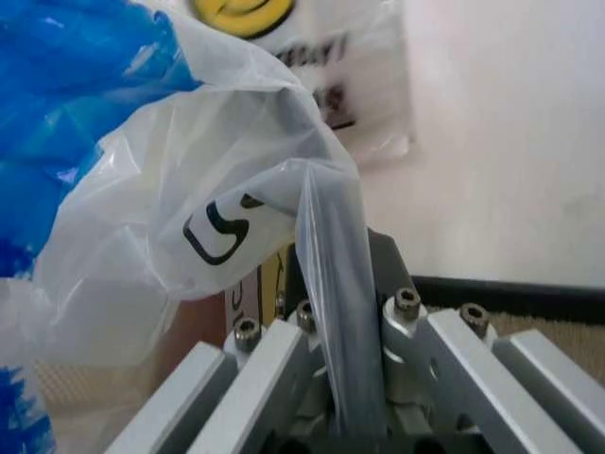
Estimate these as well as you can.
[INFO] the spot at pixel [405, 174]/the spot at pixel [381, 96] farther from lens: The spot at pixel [405, 174].
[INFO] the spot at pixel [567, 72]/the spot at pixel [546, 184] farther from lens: The spot at pixel [546, 184].
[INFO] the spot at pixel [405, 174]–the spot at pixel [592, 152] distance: 18 cm.
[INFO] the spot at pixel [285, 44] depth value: 34 cm.
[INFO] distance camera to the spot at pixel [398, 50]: 32 cm.
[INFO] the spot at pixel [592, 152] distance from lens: 31 cm.
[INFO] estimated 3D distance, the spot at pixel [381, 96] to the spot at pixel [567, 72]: 17 cm.
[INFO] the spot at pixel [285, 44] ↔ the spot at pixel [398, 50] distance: 12 cm.
